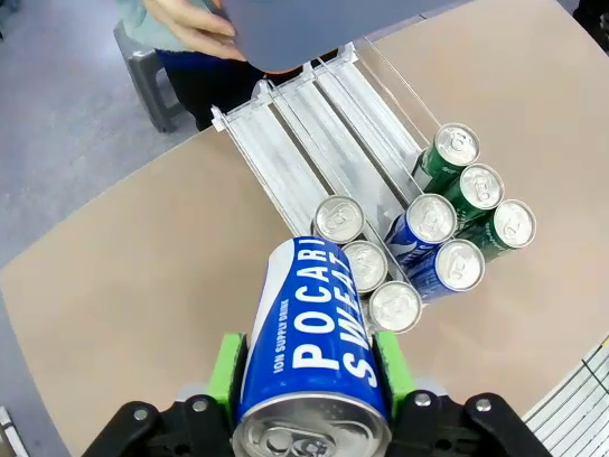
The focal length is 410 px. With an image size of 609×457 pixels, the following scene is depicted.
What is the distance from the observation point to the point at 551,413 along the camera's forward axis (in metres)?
0.574

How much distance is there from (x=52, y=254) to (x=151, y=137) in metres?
1.119

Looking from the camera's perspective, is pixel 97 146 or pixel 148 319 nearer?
pixel 148 319

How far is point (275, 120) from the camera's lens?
563 mm

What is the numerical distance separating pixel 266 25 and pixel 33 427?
5.632ft

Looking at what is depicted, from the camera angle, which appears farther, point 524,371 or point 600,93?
point 600,93

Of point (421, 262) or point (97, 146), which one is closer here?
point (421, 262)

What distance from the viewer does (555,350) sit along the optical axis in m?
0.481

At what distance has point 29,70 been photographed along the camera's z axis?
1.645 metres

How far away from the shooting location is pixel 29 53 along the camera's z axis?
167.6cm

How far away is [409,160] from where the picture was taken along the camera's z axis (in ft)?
1.786

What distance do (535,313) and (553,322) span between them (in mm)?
35

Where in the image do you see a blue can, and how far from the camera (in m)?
[312, 347], 0.120 m

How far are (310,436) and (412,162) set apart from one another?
48.6 centimetres

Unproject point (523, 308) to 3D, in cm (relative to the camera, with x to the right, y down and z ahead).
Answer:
(30.4, 11.2, 49.7)

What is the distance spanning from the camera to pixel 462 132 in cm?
40.9

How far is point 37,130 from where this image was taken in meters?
1.548

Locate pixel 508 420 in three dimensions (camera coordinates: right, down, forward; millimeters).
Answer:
(54, 51, 89)
